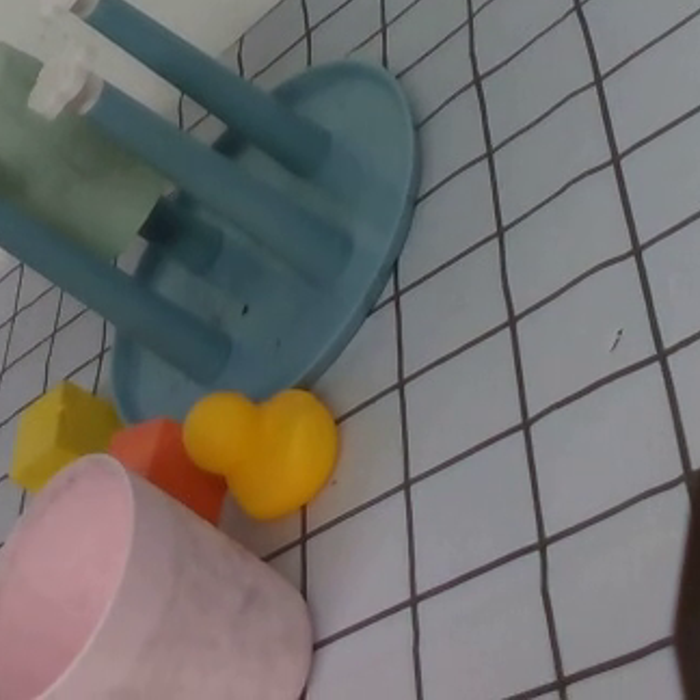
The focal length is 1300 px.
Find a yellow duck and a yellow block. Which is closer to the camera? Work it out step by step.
Yellow duck: pixel (275, 450), depth ≈ 41.9 cm
Yellow block: pixel (70, 424), depth ≈ 52.3 cm
Compare the depths: 41.9 < 52.3
Closer: yellow duck
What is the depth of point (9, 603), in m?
0.396
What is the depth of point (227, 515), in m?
0.447
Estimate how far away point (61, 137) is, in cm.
46.0
